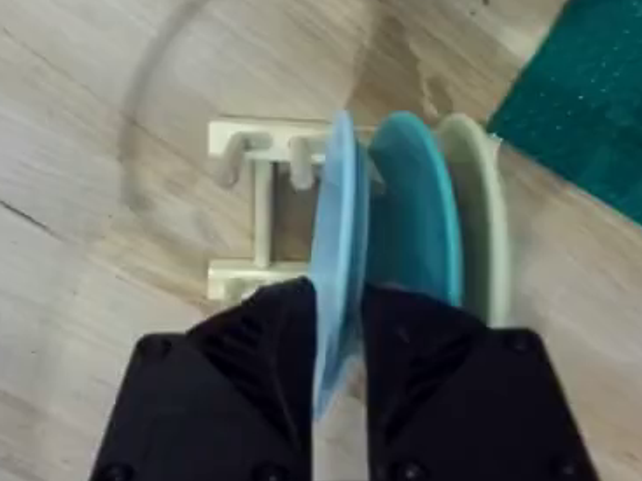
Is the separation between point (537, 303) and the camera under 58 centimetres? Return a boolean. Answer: True
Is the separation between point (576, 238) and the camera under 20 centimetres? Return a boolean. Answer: False
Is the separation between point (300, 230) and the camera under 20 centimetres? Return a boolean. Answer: False
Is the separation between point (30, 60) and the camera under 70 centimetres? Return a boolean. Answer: True
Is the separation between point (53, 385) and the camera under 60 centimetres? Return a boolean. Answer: True
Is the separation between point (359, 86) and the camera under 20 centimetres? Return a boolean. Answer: False
